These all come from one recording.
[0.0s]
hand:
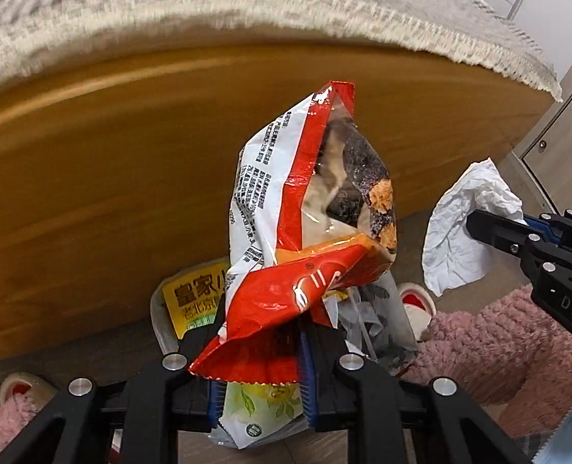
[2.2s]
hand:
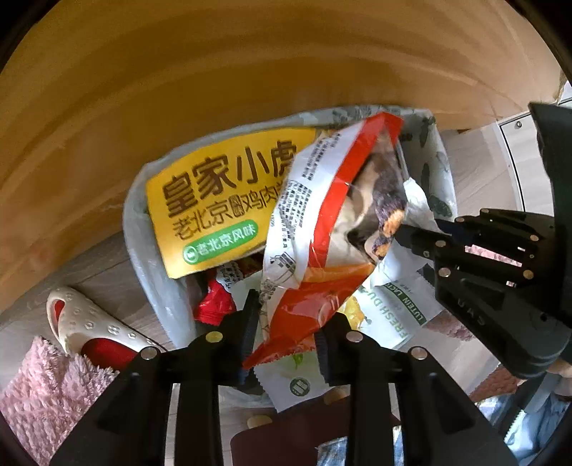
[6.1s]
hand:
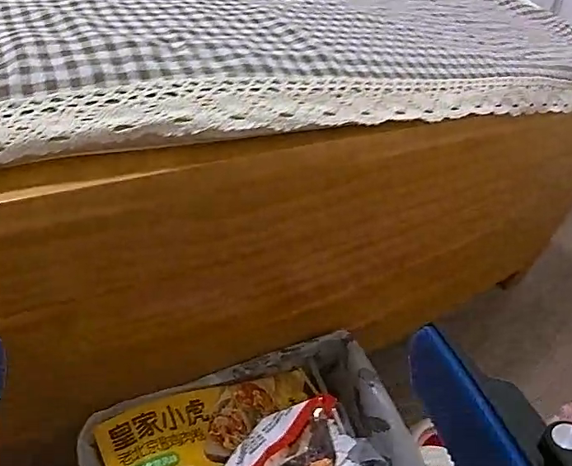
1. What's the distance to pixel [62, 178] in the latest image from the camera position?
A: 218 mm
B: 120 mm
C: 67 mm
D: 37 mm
A
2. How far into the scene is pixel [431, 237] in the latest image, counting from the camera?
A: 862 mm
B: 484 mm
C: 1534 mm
B
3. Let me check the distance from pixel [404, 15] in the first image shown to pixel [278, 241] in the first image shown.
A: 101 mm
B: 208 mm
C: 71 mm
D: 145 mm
B
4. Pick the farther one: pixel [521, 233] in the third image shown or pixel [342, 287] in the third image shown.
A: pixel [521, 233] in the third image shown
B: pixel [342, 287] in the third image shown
A
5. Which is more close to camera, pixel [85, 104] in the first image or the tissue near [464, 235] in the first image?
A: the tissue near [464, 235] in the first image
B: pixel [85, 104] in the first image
B
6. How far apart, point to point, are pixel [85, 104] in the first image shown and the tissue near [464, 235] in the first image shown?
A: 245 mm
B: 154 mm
A
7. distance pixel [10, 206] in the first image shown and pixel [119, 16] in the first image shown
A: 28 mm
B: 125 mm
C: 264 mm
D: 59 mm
B
